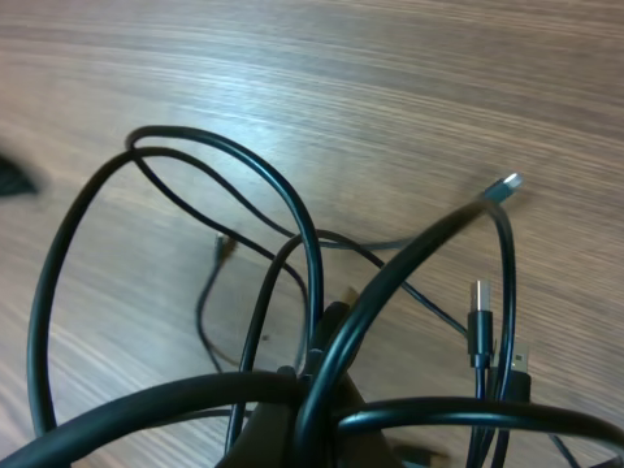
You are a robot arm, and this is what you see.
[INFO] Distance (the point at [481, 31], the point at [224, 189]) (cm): 22.1
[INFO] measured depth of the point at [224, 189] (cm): 34.8
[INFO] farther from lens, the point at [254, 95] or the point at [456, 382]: point at [254, 95]
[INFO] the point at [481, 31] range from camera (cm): 27.8
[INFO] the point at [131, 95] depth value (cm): 39.1
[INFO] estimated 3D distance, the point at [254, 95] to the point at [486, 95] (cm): 17.6
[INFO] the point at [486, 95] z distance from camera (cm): 27.6
